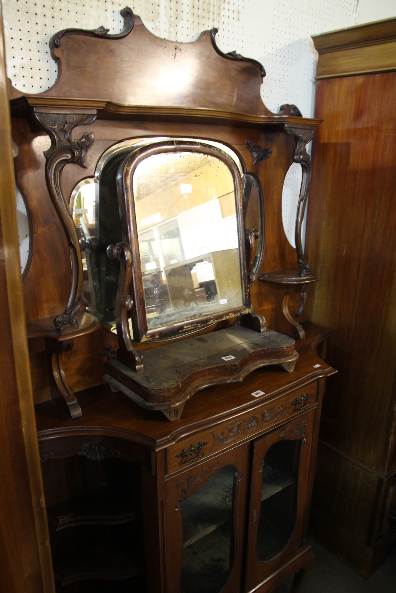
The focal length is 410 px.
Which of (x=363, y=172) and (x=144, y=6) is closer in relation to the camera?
(x=144, y=6)

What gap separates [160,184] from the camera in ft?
4.66

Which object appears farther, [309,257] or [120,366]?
[309,257]

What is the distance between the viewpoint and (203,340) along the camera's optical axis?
164 centimetres

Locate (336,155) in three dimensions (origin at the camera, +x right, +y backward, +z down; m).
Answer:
(0.67, -1.99, -0.68)

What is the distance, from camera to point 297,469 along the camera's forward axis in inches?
67.8

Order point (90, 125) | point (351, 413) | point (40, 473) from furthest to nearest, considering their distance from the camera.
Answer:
point (351, 413), point (90, 125), point (40, 473)

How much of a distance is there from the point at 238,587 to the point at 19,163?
1740mm

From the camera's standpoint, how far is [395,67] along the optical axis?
1701 mm

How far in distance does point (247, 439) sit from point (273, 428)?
142mm

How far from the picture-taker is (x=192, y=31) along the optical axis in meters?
1.54

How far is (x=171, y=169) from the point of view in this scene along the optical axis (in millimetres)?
1445

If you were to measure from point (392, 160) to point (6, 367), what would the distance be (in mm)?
1722

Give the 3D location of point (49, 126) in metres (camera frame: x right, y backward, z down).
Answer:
(-0.43, -1.18, -0.49)

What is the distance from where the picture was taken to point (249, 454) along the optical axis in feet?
4.87

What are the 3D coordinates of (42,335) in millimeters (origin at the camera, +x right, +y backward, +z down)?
(-467, -1239, 116)

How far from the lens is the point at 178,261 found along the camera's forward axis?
4.88 ft

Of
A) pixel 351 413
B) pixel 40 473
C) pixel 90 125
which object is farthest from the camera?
pixel 351 413

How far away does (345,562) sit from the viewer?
7.11 ft

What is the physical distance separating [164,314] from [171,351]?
17 centimetres

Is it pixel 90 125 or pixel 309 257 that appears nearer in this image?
pixel 90 125

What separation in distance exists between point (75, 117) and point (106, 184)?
0.84 feet

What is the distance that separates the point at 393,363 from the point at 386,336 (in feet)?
0.41
